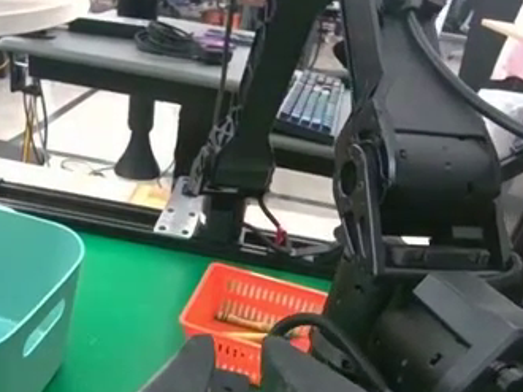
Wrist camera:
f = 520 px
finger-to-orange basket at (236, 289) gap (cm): 44.2
